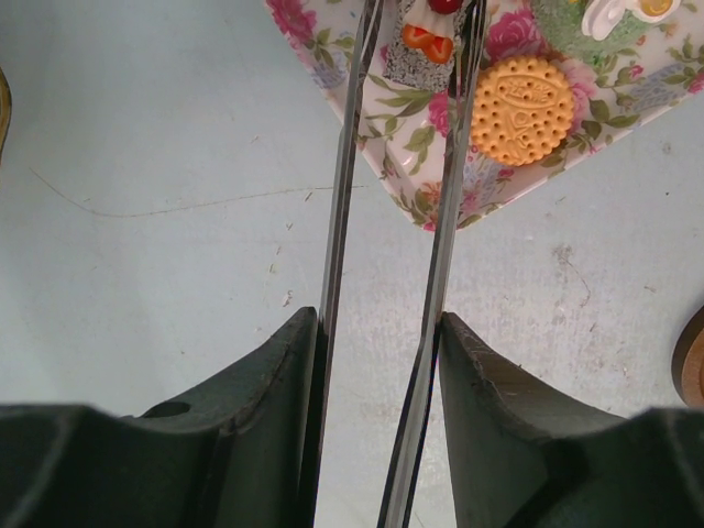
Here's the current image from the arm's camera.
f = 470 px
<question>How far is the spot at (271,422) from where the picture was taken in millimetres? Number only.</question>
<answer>91</answer>
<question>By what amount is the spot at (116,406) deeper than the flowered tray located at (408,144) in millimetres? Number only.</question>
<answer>83</answer>
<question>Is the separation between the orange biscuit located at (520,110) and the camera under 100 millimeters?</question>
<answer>No</answer>
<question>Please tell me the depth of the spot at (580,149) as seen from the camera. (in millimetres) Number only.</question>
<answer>211</answer>
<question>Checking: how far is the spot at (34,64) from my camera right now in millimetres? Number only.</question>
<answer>228</answer>
